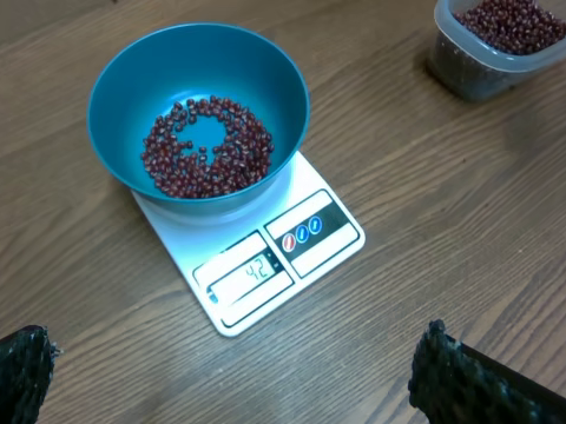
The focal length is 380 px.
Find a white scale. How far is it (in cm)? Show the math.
Location: (251, 253)
Opposite edges: (179, 267), (319, 174)
Size in pixels = sqrt((319 - 179)^2 + (267 - 174)^2) = 168 px
Physical size: about 15.1 cm
Depth = focal length * physical size / size in pixels = 380 * 15.1 / 168 = 34.2 cm
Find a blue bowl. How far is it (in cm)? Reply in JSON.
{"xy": [193, 60], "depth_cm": 34.6}
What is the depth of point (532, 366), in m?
0.31
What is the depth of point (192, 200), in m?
0.26
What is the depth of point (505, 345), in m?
0.31
